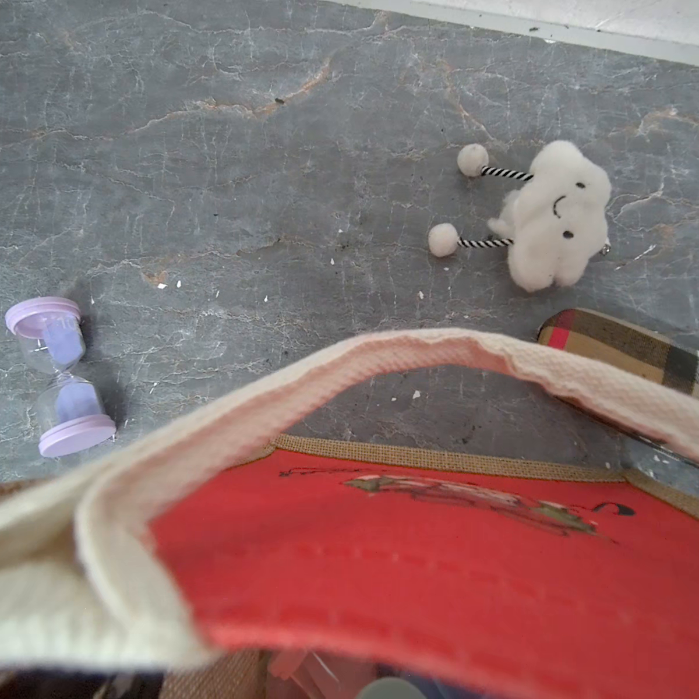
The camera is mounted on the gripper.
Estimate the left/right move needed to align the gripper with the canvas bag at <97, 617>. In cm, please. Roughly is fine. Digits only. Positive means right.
-4
